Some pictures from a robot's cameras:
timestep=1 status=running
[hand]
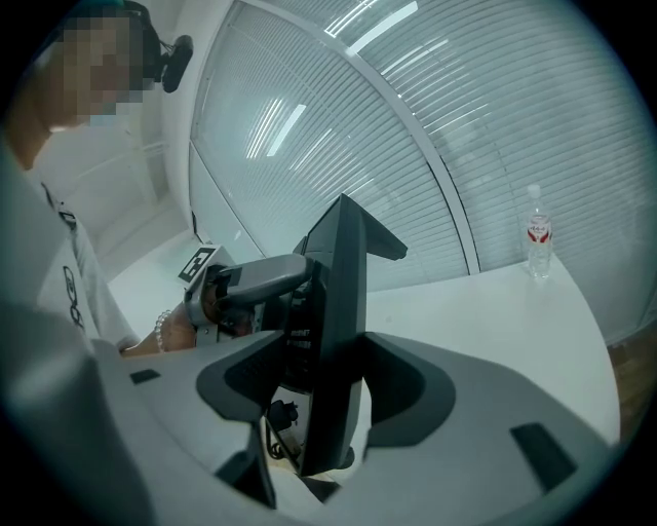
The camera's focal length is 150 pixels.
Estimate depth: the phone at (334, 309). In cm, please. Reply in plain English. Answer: Approximately 10.4 centimetres.
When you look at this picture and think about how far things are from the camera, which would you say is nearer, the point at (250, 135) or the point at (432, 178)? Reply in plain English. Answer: I'd say the point at (432, 178).
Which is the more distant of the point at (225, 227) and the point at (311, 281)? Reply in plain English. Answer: The farther one is the point at (225, 227).
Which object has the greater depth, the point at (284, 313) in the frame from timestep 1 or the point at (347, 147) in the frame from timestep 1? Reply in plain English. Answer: I'd go with the point at (347, 147) in the frame from timestep 1.
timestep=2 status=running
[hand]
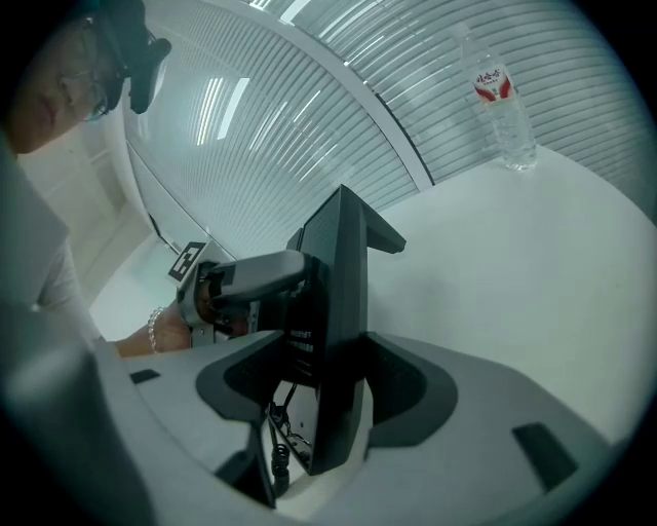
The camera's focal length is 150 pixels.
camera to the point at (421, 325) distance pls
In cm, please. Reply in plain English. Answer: About 19.9 centimetres from the camera.
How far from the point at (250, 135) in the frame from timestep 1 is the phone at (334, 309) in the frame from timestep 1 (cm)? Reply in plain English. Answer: 84.4 centimetres or so.
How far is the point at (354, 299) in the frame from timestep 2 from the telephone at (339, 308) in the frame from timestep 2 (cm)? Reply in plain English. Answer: Best guess: 1.3 centimetres.
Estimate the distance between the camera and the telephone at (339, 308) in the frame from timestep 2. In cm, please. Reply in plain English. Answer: Maybe 10.3 centimetres.
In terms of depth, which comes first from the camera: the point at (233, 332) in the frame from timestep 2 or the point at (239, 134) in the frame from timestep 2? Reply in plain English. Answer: The point at (233, 332) in the frame from timestep 2 is closer.
